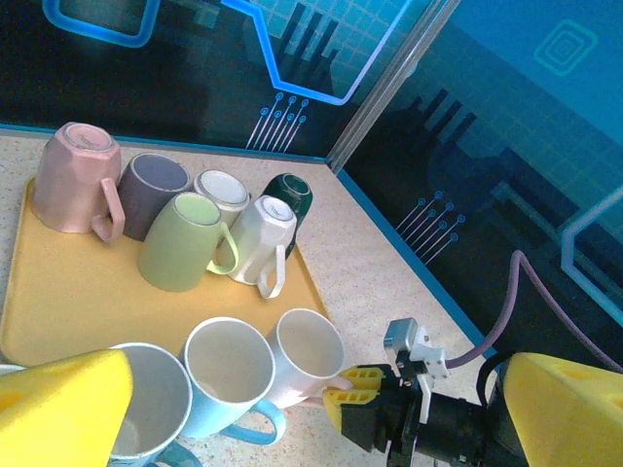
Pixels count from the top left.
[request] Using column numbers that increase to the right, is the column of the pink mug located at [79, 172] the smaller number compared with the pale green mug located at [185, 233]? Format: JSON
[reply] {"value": "yes"}
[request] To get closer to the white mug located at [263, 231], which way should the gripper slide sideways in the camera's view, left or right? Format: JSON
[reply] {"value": "left"}
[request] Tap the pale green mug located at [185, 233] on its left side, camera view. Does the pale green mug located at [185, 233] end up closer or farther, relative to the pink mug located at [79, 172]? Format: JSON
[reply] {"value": "farther"}
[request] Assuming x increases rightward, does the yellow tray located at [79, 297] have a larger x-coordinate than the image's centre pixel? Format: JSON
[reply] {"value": "no"}
